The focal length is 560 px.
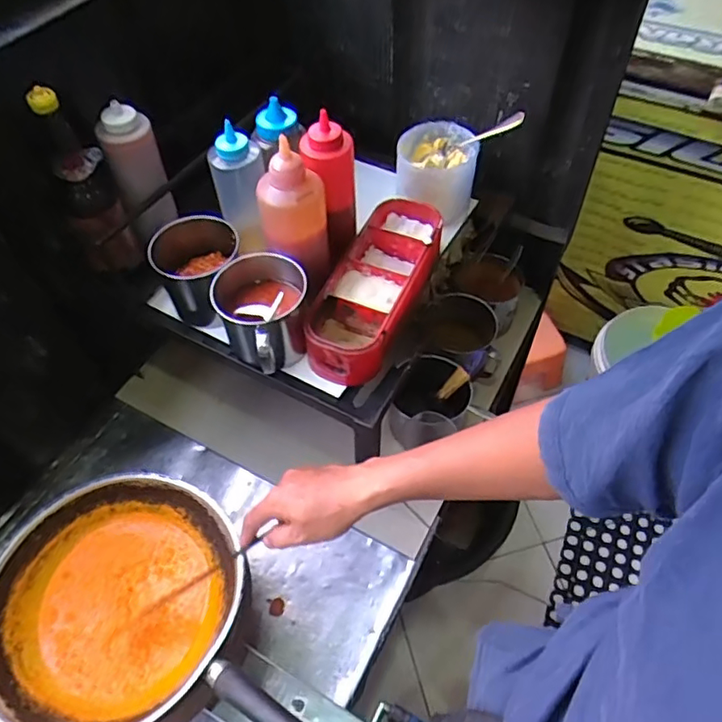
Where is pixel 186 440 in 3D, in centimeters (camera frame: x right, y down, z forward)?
(-30.5, 13.9, 98.7)

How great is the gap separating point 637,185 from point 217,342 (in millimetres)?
1067

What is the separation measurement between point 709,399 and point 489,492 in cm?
24.5

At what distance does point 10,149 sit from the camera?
2.345 ft

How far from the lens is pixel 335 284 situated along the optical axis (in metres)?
0.77

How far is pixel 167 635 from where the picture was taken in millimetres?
691

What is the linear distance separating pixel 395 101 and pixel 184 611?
905mm

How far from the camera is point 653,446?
30.5 cm

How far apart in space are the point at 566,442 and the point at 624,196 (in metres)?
1.15

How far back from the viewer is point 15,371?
2.709 ft

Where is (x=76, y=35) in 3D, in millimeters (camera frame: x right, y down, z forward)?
(-352, -403, 697)

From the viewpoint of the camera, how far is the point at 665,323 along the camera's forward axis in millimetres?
1382

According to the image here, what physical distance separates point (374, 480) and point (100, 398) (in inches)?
28.10

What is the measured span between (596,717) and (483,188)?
87.7 cm

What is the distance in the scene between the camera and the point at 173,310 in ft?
2.79

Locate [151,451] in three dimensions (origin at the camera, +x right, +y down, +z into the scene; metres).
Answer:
(-0.365, 0.158, 0.980)

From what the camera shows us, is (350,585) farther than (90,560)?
Yes

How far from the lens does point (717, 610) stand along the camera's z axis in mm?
215

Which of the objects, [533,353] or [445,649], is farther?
[533,353]

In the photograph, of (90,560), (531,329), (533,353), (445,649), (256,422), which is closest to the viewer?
(90,560)

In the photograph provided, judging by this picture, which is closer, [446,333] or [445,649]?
[446,333]

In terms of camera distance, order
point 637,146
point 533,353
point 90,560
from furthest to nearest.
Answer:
point 533,353
point 637,146
point 90,560

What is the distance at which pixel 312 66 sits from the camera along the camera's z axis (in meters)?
1.00
